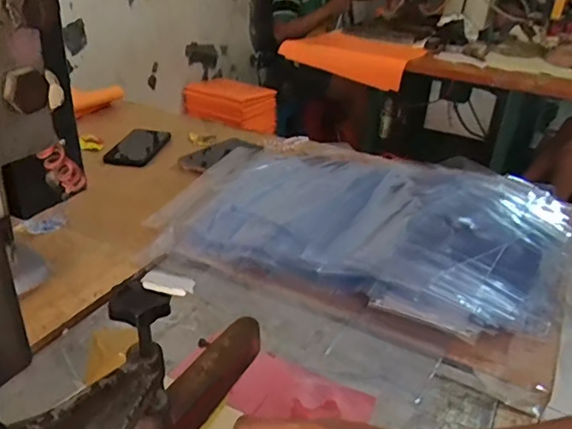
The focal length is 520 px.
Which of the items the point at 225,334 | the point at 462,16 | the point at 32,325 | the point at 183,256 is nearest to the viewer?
the point at 225,334

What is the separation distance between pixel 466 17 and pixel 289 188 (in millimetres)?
2019

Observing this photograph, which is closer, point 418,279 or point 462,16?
point 418,279

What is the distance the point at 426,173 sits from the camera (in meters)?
0.867

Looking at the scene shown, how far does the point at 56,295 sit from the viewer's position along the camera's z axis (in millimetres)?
578

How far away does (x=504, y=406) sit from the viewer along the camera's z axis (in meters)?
0.486

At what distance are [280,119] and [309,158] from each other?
1974 mm

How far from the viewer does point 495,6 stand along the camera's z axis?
2392 mm

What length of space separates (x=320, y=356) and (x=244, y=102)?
5.982ft

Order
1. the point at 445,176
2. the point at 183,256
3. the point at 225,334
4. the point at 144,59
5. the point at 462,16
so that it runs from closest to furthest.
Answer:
1. the point at 225,334
2. the point at 183,256
3. the point at 445,176
4. the point at 144,59
5. the point at 462,16

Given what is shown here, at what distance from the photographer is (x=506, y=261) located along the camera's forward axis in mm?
625

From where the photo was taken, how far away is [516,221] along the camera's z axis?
0.730 meters

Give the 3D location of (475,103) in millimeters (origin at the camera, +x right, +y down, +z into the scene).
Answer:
(946, -554, 2644)

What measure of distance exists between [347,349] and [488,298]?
0.158 meters

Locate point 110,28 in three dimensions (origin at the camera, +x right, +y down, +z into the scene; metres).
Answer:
(-0.680, -0.722, 1.978)

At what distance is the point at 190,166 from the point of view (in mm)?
882

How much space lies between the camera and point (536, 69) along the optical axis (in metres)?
2.293

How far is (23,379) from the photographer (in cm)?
47.2

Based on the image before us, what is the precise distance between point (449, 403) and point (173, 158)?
0.622m

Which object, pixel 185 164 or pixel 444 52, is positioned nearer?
pixel 185 164

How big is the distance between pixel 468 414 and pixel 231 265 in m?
0.302

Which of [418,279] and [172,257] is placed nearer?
[418,279]

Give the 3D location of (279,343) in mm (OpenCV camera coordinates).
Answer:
(-7, 133, 538)
